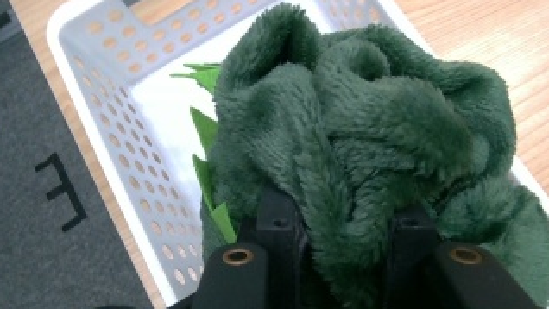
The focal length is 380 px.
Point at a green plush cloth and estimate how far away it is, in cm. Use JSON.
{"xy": [368, 125], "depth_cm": 7.6}
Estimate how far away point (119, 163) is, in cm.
19.8
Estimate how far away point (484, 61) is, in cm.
26.0
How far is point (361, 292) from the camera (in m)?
0.083
